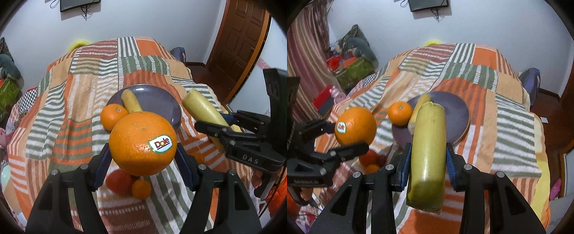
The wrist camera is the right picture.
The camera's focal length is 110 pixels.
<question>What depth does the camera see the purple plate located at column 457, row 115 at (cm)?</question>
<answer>25.0</answer>
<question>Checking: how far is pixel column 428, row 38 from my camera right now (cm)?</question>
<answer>100.9</answer>
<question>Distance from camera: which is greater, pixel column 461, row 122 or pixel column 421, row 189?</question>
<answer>pixel column 461, row 122</answer>
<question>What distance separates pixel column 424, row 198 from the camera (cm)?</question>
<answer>7.1</answer>
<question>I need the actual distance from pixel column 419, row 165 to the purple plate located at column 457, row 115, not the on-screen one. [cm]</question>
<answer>18.7</answer>
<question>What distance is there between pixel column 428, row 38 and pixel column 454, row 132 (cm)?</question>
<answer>122.4</answer>
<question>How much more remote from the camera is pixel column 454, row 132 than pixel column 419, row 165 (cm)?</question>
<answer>13.8</answer>
